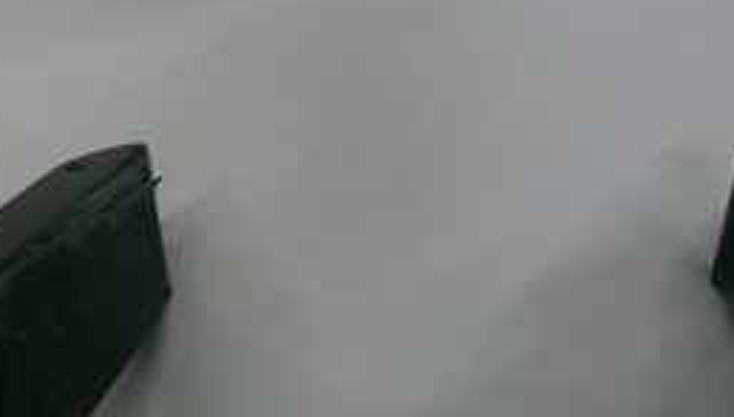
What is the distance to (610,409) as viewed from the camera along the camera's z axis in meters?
0.089

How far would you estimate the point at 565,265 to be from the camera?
0.321ft

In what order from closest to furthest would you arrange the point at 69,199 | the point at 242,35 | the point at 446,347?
1. the point at 69,199
2. the point at 446,347
3. the point at 242,35

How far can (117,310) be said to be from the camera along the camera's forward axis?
0.078 metres

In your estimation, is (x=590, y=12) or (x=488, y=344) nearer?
(x=488, y=344)

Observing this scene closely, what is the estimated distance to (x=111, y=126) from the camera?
0.359 feet

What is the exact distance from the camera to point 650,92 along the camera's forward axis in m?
0.110

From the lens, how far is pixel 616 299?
0.313 feet

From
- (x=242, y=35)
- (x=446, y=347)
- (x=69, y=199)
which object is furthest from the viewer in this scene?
(x=242, y=35)

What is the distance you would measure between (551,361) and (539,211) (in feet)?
0.080

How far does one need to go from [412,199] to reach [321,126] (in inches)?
0.83

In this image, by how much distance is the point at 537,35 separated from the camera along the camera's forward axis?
11.5cm

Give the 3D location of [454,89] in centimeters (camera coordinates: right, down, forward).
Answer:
(1.6, -2.2, 11.1)

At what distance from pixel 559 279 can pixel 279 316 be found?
0.044 m

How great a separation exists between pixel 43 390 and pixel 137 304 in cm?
1.8

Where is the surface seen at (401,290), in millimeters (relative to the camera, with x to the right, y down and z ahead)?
(5, 13, 97)

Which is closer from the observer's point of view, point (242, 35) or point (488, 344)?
point (488, 344)

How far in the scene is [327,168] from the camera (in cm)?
10.5

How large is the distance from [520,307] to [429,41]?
53 mm

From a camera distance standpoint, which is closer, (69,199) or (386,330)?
(69,199)

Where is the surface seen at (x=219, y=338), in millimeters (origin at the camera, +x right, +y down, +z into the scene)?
(-22, 20, 95)

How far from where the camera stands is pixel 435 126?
108mm

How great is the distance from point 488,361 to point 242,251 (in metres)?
0.042
